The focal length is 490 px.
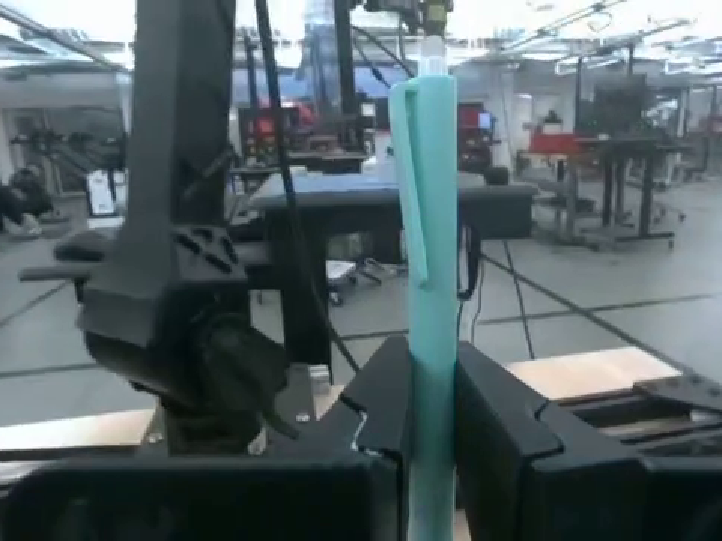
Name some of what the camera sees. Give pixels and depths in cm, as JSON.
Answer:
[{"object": "teal pen", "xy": [426, 226], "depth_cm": 9.0}]

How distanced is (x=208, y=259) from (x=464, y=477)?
0.657 ft

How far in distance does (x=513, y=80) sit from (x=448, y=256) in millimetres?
5107

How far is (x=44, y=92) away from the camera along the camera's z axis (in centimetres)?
473.2

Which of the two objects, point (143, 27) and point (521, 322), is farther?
point (521, 322)

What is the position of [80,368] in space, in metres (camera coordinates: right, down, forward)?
(-1.462, 0.515, 2.598)

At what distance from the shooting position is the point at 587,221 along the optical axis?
4.456 meters

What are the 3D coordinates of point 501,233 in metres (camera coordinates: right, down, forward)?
(0.226, -0.059, 0.774)

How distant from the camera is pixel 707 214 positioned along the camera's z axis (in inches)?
190.48

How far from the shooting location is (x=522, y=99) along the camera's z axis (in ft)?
15.306

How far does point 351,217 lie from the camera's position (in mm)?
724

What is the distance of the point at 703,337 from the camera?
96.64 inches

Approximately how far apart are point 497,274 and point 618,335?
4.115ft

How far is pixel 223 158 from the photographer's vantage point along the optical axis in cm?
26.6

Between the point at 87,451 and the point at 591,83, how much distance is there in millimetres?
5035

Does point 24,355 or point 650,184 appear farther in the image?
point 650,184

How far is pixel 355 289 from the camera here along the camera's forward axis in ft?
11.448

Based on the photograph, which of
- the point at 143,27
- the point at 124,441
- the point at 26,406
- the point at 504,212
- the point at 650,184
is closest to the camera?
the point at 143,27
